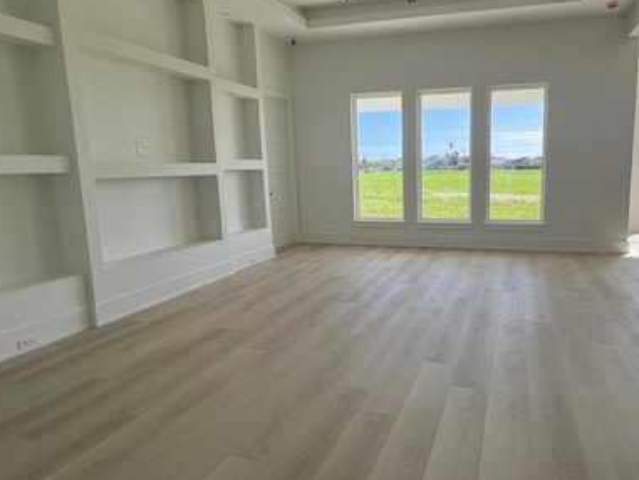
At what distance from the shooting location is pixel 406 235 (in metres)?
6.72

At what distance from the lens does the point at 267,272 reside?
5555 mm

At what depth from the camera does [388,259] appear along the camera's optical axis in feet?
19.2

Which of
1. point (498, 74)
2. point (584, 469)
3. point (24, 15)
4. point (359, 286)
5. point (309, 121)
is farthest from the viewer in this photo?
point (309, 121)

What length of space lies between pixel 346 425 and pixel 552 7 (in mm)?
5430

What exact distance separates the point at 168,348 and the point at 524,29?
5.81m

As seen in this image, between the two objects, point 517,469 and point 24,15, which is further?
point 24,15

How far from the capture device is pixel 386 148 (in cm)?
676

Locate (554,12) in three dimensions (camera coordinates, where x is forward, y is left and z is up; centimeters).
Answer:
(501, -305, 296)

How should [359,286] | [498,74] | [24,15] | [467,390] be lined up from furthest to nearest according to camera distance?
[498,74]
[359,286]
[24,15]
[467,390]

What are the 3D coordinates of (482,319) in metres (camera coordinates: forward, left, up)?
(3.41, -1.39, -0.67)

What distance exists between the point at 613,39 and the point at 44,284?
680 cm

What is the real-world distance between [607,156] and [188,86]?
5.49m

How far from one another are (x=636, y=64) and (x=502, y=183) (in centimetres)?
237

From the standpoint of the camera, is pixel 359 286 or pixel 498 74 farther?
pixel 498 74

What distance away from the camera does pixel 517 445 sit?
1860 mm

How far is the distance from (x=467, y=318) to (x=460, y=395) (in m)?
1.26

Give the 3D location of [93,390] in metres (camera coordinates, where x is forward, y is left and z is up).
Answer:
(2.85, 1.27, -0.87)

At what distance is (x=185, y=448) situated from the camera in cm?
216

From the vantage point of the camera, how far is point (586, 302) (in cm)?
360

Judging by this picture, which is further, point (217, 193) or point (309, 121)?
point (309, 121)

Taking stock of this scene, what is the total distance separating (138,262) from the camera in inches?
174

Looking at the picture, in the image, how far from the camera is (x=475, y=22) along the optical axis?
218 inches
